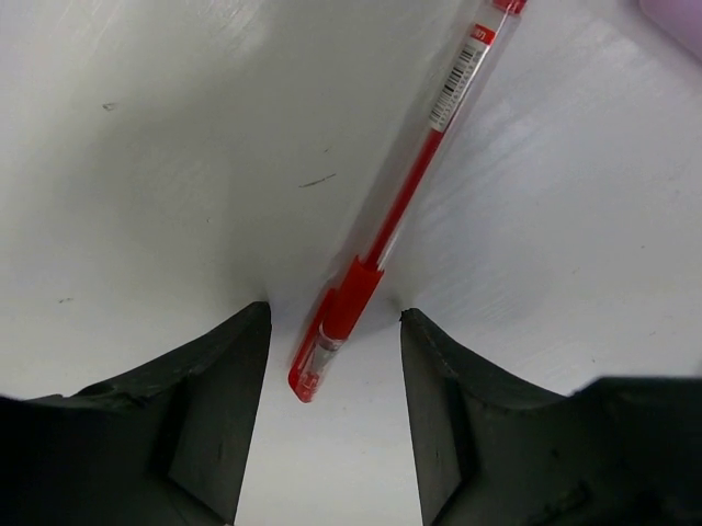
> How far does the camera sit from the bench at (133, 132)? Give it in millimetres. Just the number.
113
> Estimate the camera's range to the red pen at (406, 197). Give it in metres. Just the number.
0.127
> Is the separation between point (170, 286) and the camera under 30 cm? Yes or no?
Yes.
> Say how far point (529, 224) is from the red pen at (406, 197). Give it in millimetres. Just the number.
41
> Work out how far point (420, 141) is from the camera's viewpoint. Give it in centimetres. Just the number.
11.9
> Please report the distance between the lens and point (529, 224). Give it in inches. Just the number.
5.3
